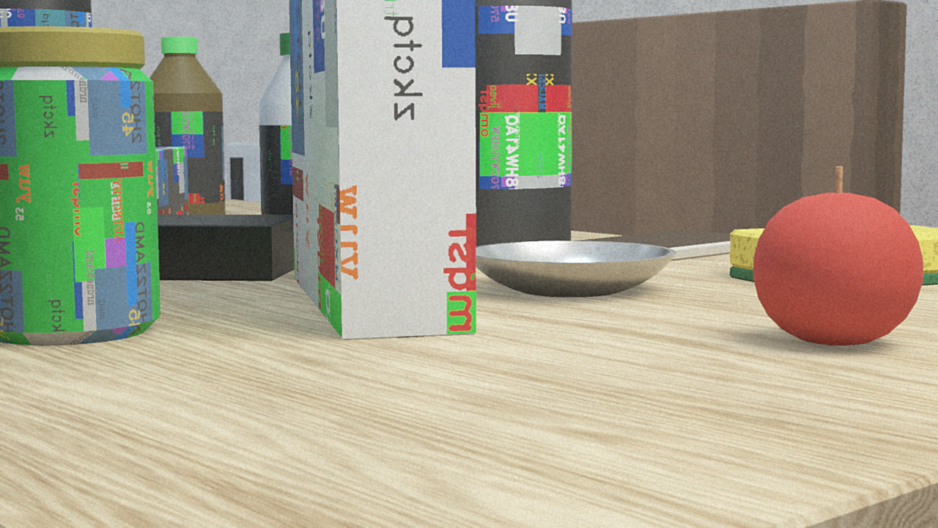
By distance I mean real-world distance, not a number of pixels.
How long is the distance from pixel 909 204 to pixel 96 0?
3.52 metres

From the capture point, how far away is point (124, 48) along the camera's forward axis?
51.8 centimetres

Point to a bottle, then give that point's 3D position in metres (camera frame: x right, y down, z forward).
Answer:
(191, 121), at (-0.226, -0.116, 1.086)

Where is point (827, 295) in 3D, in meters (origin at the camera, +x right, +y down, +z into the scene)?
(0.129, 0.011, 0.480)

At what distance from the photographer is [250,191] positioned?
2.81 m

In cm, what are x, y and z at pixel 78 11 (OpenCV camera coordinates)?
(-23.5, -15.2, 80.0)

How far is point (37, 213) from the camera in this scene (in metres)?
0.50

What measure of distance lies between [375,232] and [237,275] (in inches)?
8.18

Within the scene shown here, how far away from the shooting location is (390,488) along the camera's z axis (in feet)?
1.04

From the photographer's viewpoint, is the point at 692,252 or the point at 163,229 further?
the point at 692,252

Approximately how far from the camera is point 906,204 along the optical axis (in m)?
3.64

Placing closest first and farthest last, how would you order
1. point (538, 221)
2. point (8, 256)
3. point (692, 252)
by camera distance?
point (8, 256) → point (692, 252) → point (538, 221)

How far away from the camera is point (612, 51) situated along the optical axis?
8.085 feet

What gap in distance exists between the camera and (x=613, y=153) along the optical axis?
8.141 feet

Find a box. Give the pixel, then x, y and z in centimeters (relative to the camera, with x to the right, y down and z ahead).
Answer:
(225,247), at (-13.0, -0.9, 70.9)

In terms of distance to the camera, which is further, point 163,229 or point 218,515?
point 163,229

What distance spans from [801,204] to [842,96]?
1.68m

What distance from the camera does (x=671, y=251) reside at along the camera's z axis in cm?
65.6

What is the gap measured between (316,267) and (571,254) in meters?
0.16
